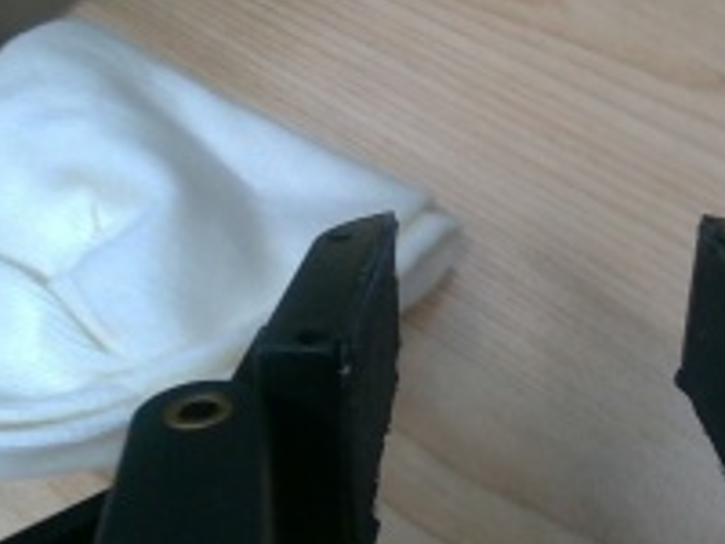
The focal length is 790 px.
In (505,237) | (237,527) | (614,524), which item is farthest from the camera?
(505,237)

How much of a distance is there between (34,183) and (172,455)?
8.9cm

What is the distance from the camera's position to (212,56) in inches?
7.42

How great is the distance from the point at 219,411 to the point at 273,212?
0.070 m

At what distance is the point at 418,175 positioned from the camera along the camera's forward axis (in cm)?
17.2

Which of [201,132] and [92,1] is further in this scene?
[92,1]

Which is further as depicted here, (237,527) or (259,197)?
(259,197)

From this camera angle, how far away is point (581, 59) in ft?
0.609

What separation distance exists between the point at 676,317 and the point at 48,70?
0.130 m

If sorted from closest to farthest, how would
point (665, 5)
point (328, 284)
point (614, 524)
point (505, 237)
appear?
point (328, 284), point (614, 524), point (505, 237), point (665, 5)

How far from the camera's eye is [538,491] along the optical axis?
5.57 inches

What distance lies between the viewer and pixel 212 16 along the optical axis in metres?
0.194

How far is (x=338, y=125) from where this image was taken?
0.179 metres

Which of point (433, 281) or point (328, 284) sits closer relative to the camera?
point (328, 284)

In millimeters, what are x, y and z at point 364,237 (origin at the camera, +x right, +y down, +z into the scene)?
(1, -4, 98)

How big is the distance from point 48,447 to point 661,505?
10.2 cm

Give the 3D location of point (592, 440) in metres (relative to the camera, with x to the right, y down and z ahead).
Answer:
(0.044, 0.032, 0.145)

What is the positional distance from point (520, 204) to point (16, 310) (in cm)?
9.9

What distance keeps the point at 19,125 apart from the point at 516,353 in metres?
0.100

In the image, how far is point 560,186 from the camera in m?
0.170

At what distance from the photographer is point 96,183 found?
13.8 cm

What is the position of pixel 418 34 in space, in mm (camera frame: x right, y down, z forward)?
(14, -58, 190)

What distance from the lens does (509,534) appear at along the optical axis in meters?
0.138
